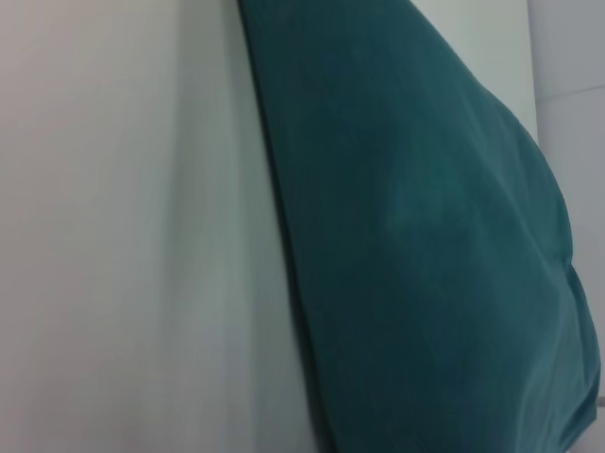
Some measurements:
<question>In this image, which is closer: the point at (603, 339) or the point at (575, 54)?</question>
<answer>the point at (603, 339)</answer>
<question>how far between the point at (576, 235) and the point at (603, 339)
(in m) No need to be exact.</question>
<answer>approx. 0.12 m</answer>
<question>Where along the depth axis is the point at (485, 22), counting from the camera in m? No need to be exact.</question>
<answer>approx. 0.58 m</answer>
<question>I want to know how far the point at (575, 54) is from the point at (563, 29). (in m) No need to be exact.</question>
<answer>approx. 0.04 m</answer>
<question>Checking: how far is the point at (602, 435) from my camera right now in m? No need to be exact.</question>
<answer>approx. 0.65 m</answer>
<question>Could you estimate how far the point at (563, 29) is from the camera in m? No need to be exact.</question>
<answer>approx. 0.81 m</answer>
<question>At what distance from the camera does the point at (576, 235) appear in m? No need to be exact.</question>
<answer>approx. 0.72 m</answer>
